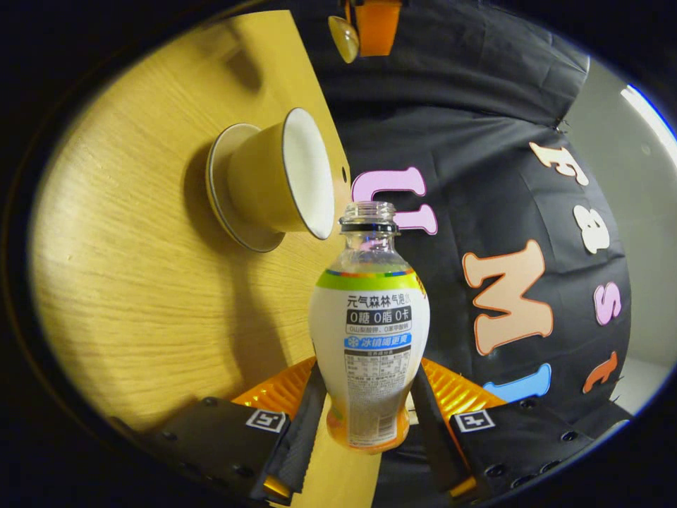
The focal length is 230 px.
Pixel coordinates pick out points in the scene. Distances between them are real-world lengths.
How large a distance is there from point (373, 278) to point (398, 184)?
0.81m

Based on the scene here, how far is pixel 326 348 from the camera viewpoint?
0.09 m

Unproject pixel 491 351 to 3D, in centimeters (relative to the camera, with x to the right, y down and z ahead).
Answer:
(47.6, 35.9, 53.5)

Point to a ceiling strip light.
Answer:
[673, 152]

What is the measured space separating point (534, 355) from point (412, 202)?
78.9 cm

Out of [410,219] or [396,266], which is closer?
[396,266]

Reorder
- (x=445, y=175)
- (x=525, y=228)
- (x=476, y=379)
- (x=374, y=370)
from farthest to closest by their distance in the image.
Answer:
(x=445, y=175)
(x=525, y=228)
(x=476, y=379)
(x=374, y=370)

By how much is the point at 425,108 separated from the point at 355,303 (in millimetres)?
1040

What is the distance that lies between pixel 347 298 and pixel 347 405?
0.07 metres

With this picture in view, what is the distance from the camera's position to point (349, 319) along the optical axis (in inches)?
3.40

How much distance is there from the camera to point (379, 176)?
82.9 centimetres

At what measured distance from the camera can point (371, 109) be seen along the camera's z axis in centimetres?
75.8

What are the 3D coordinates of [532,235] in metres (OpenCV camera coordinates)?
(0.701, -0.086, 0.595)

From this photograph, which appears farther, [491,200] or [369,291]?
[491,200]

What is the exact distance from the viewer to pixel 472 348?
56.1 cm

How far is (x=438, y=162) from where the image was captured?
76.5cm

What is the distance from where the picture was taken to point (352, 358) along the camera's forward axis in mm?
86

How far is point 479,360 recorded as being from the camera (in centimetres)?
53.8

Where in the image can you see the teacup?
(280, 180)

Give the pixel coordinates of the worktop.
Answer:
[130, 282]
